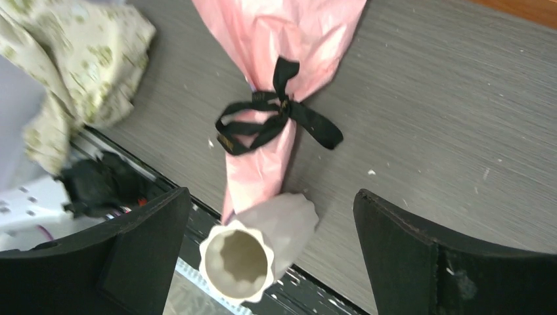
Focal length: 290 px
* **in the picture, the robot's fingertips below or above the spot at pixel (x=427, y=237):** Above.
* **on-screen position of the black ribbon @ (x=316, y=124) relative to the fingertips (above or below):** Above.
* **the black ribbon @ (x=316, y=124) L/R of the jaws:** Right.
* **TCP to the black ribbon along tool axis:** 21.2 cm.
